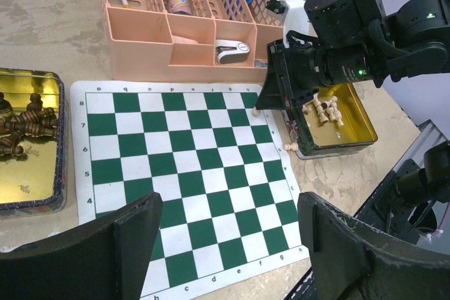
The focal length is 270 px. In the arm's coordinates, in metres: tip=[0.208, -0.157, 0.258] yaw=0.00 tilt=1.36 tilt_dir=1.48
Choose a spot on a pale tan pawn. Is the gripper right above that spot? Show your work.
Pale tan pawn: pixel (290, 147)
Going straight down, the gripper lands at: (171, 257)
Offset right in the picture ~ 0.189 m
Offset up in the picture ~ 0.203 m
Picture right, in the arm's axes = (cos(yaw), sin(yaw)) = (cos(0.00), sin(0.00)) = (1.000, 0.000)
Picture up, in the arm's axes = (-sin(yaw), cos(yaw)) = (0.000, 1.000)
Move = offset right * picture right + offset up * picture up = 0.189 * (1.000, 0.000) + 0.203 * (0.000, 1.000) = (0.189, 0.203) m
Target = tip + move = (0.208, -0.157) + (0.189, 0.203) = (0.397, 0.046) m
Distance to move = sqrt(0.189**2 + 0.203**2) = 0.277 m
Lined up (within 0.02 m)? 0.277 >= 0.02, so no
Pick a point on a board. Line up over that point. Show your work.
Board: pixel (172, 139)
Going straight down, the gripper lands at: (171, 257)
Offset right in the picture ~ -0.022 m
Offset up in the picture ~ 0.174 m
Picture right, in the arm's axes = (cos(yaw), sin(yaw)) = (cos(0.00), sin(0.00)) = (1.000, 0.000)
Picture up, in the arm's axes = (-sin(yaw), cos(yaw)) = (0.000, 1.000)
Move = offset right * picture right + offset up * picture up = -0.022 * (1.000, 0.000) + 0.174 * (0.000, 1.000) = (-0.022, 0.174) m
Target = tip + move = (0.208, -0.157) + (-0.022, 0.174) = (0.186, 0.017) m
Distance to move = sqrt((-0.022)**2 + 0.174**2) = 0.175 m
Lined up already (within 0.02 m)? 0.175 >= 0.02, so no
